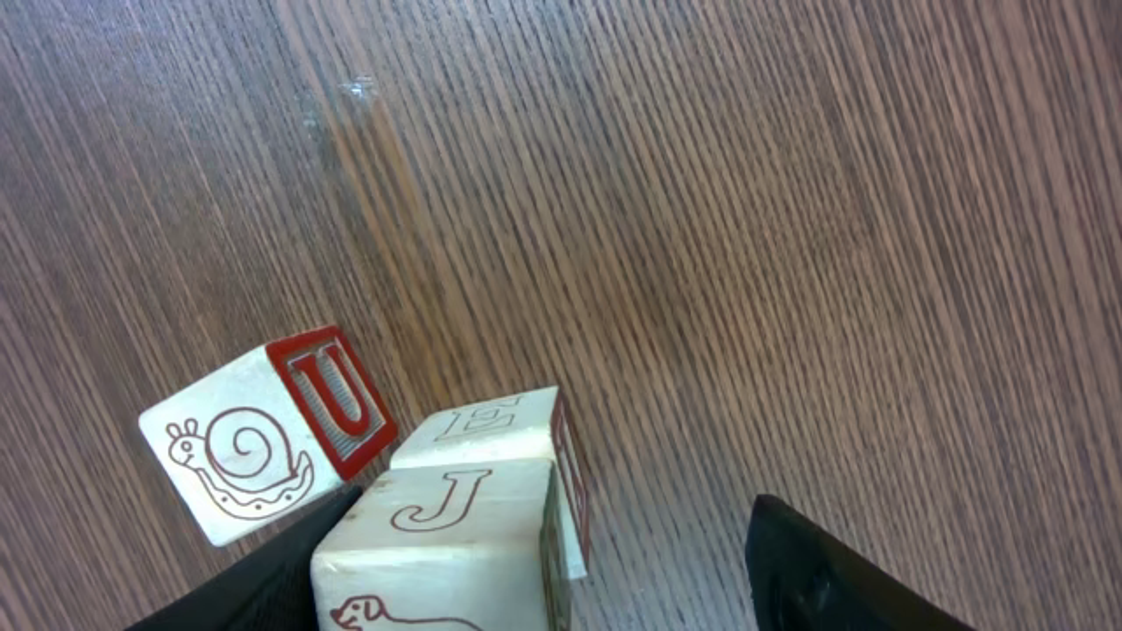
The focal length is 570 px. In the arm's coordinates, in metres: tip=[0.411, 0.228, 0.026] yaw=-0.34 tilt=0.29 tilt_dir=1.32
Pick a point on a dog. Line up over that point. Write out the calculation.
Dog: at (460, 537)
Where the gripper would land: (554, 522)
Gap right in the picture ~ -0.012 m
Gap up in the picture ~ 0.009 m (measured parallel to the ground, though from here the point appears below the landing spot)
Picture right, in the arm's axes = (cos(yaw), sin(yaw)) = (cos(-0.34), sin(-0.34)) = (0.943, -0.333)
Picture up, in the arm's axes = (-sin(yaw), cos(yaw)) = (0.333, 0.943)
Move = gap right * picture right + gap up * picture up = -0.012 * (0.943, -0.333) + 0.009 * (0.333, 0.943) = (-0.008, 0.012) m
Target = tip + move = (0.411, 0.228) + (-0.008, 0.012) = (0.403, 0.240) m
Length of the move = sqrt((-0.008)**2 + 0.012**2) = 0.014 m
Lined up to begin with (within 0.02 m)? 0.014 < 0.02, so yes
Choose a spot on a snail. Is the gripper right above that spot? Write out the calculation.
Snail: at (263, 437)
Where the gripper would land: (554, 522)
Gap right in the picture ~ -0.054 m
Gap up in the picture ~ 0.011 m
Picture right, in the arm's axes = (cos(yaw), sin(yaw)) = (cos(-0.34), sin(-0.34)) = (0.943, -0.333)
Picture up, in the arm's axes = (-sin(yaw), cos(yaw)) = (0.333, 0.943)
Move = gap right * picture right + gap up * picture up = -0.054 * (0.943, -0.333) + 0.011 * (0.333, 0.943) = (-0.047, 0.028) m
Target = tip + move = (0.411, 0.228) + (-0.047, 0.028) = (0.364, 0.256) m
Length of the move = sqrt((-0.047)**2 + 0.028**2) = 0.055 m
Lined up (within 0.02 m)? 0.055 >= 0.02, so no
